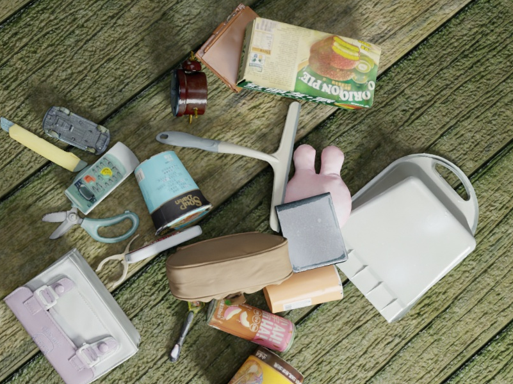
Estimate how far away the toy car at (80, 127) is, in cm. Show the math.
Opposite edges: (44, 115), (107, 146)
True size across the line of sight ~ 12.3 cm
Size in pixels = sqrt((107 - 44)**2 + (146 - 115)**2) = 70 px
Focal length ~ 590 px
Depth = focal length * true size / size in pixels = 590 * 12.3 / 70 = 103.7 cm
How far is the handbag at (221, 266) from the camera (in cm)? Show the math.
Opposite edges: (167, 278), (289, 254)
True size across the line of sight ~ 20.6 cm
Size in pixels = sqrt((289 - 167)**2 + (278 - 254)**2) = 124 px
Depth = focal length * true size / size in pixels = 590 * 20.6 / 124 = 98.0 cm
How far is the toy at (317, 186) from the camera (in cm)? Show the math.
Opposite edges: (338, 148), (339, 225)
True size across the line of sight ~ 13.7 cm
Size in pixels = sqrt((339 - 338)**2 + (225 - 148)**2) = 77 px
Depth = focal length * true size / size in pixels = 590 * 13.7 / 77 = 105.0 cm
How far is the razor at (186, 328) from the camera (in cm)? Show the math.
Opposite edges: (198, 301), (170, 360)
True size across the line of sight ~ 11.4 cm
Size in pixels = sqrt((198 - 170)**2 + (360 - 301)**2) = 65 px
Depth = focal length * true size / size in pixels = 590 * 11.4 / 65 = 103.5 cm
